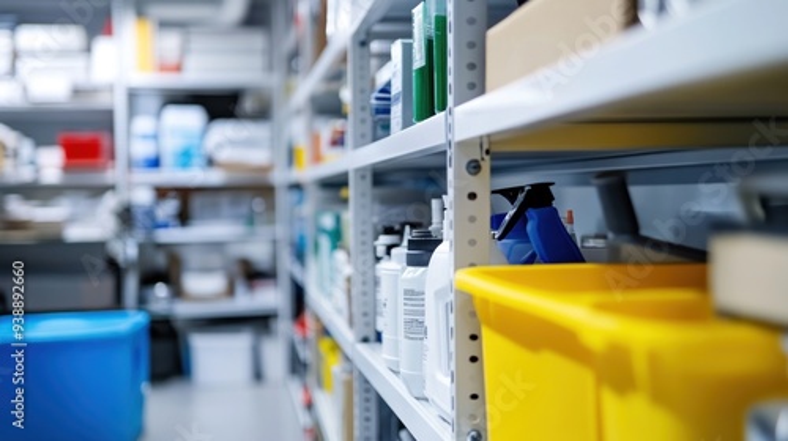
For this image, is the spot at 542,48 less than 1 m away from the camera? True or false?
False.
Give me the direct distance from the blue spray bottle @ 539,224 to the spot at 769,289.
approx 0.56 m
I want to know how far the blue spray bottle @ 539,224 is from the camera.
It's roughly 1.88 m from the lens.
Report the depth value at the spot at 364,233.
Looks like 2.67 m.
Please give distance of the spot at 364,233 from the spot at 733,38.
The distance is about 1.42 m.
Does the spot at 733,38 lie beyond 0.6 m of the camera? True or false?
True.
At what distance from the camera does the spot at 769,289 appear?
Its depth is about 1.36 m.
